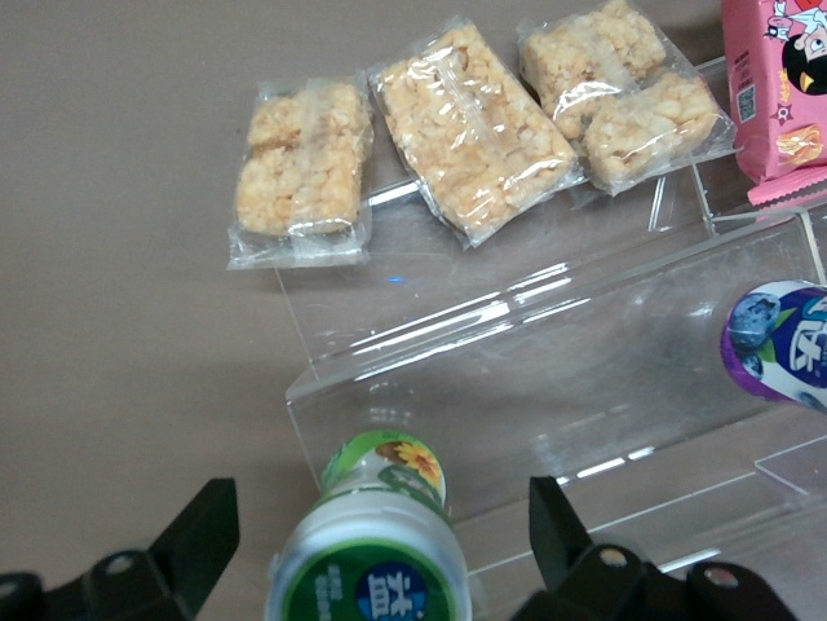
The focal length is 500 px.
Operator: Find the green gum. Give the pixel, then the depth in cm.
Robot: (368, 551), 12.5 cm
